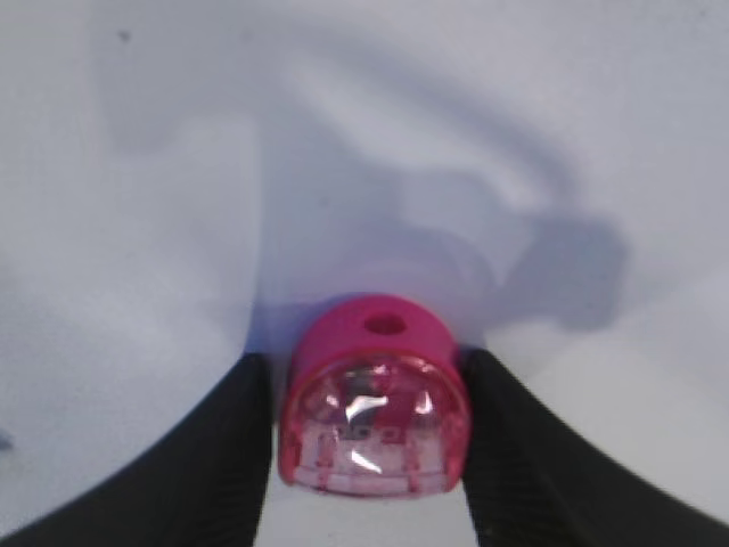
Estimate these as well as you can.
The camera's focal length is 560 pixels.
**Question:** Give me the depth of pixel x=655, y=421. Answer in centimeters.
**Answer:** The distance between the lens and pixel x=655, y=421 is 12.9 centimetres.

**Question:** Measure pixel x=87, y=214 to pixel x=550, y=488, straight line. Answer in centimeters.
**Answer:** The actual distance between pixel x=87, y=214 and pixel x=550, y=488 is close to 8.8 centimetres.

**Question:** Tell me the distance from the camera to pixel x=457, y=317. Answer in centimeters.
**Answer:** The image puts pixel x=457, y=317 at a depth of 11.5 centimetres.

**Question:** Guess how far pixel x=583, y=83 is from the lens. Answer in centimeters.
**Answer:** The camera is separated from pixel x=583, y=83 by 9.4 centimetres.

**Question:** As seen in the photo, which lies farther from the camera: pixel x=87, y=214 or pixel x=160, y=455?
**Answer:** Looking at pixel x=87, y=214 and pixel x=160, y=455, the one further back is pixel x=87, y=214.

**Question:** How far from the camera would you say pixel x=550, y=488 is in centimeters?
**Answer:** Looking through the camera, pixel x=550, y=488 is about 7.1 centimetres away.

